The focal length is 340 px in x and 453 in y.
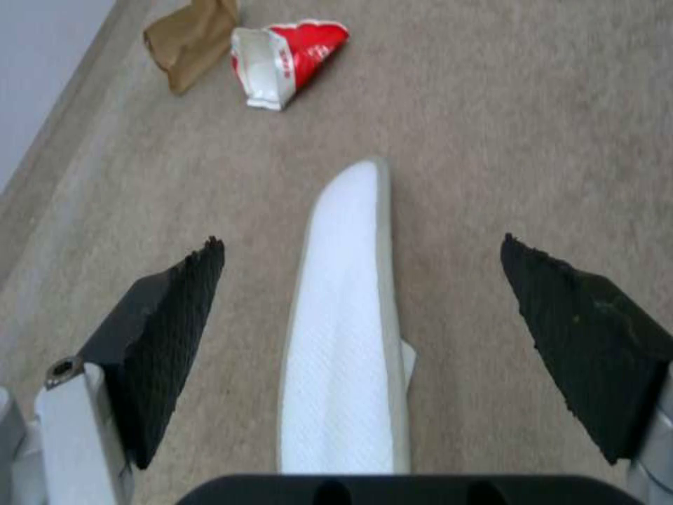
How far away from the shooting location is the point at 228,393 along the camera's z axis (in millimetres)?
312

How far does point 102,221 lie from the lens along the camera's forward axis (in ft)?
1.69

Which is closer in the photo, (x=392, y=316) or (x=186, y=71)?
(x=392, y=316)

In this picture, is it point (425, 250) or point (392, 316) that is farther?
point (425, 250)

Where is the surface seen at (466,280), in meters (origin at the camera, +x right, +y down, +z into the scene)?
(0.100, 0.017, 0.265)

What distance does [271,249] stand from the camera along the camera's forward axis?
35.9 centimetres

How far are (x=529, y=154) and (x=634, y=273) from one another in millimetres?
101

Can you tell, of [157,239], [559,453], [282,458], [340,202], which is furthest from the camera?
[157,239]

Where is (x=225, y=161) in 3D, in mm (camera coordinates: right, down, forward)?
(-149, -89, 449)

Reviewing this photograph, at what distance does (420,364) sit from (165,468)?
0.790 ft

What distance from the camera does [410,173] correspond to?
1.064 ft

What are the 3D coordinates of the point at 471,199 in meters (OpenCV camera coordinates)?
(0.113, -0.033, 0.290)

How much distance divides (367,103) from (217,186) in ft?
0.67

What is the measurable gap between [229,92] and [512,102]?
38.9cm

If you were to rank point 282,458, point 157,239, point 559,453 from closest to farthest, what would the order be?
point 559,453
point 282,458
point 157,239

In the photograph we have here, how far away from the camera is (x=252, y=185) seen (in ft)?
1.34

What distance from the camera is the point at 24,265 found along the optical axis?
0.55 m

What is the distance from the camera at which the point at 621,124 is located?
0.869ft

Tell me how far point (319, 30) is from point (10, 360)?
0.54m

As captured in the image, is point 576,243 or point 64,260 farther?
point 64,260

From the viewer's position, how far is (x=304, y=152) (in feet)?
1.29

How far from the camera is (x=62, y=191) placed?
0.60 metres

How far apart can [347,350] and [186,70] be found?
0.50 m
